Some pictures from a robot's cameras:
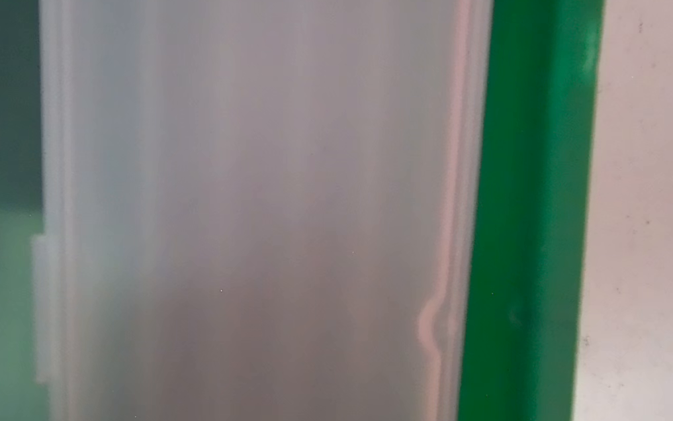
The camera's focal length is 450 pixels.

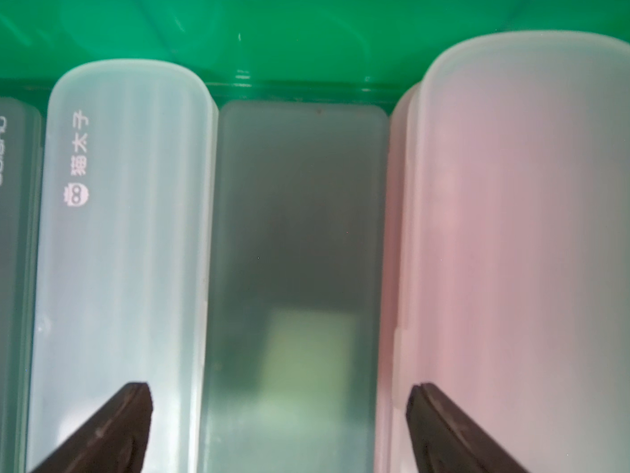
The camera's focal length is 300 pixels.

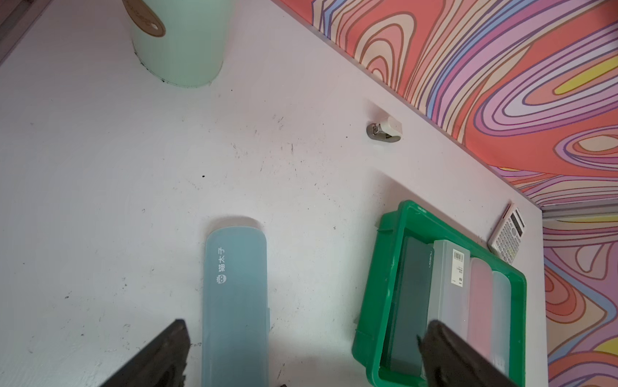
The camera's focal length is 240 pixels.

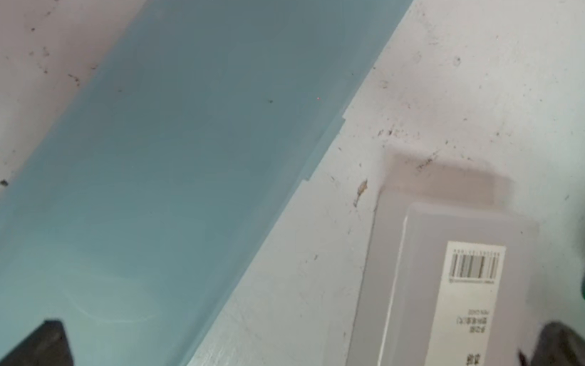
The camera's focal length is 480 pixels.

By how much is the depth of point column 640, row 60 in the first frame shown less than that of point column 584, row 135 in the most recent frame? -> 6.4cm
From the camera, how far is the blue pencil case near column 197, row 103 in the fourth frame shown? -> 14.8cm
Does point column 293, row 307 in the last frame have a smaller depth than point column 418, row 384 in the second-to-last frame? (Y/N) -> Y
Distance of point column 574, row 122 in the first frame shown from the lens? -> 10.6cm
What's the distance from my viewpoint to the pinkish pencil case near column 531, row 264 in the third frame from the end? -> 11.0cm
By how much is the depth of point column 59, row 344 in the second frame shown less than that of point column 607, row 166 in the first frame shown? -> 6.6cm
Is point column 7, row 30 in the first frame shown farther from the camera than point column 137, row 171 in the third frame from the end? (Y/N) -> N
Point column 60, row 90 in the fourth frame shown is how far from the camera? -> 14.8cm
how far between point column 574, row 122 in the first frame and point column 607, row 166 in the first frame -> 9.0cm
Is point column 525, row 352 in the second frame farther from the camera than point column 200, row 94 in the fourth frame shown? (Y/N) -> N
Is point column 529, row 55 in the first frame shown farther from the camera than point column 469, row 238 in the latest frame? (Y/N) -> N
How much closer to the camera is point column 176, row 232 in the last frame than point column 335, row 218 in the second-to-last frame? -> 23.4cm
